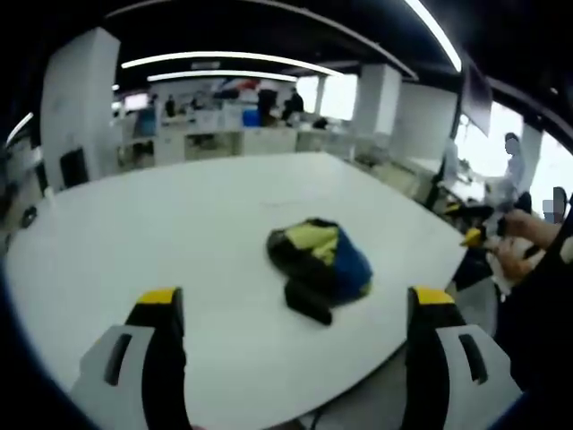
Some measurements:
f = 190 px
Checking: how far is the spot at pixel <354, 249> from my camera right now? Round it.
41 cm.

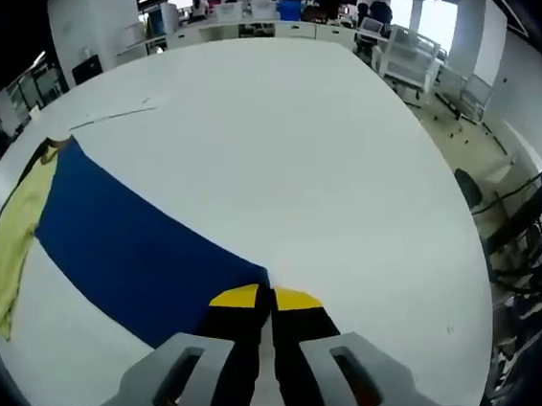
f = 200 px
Checking: how far is the spot at pixel <333, 173> from my camera right now? Round it.
17 cm.

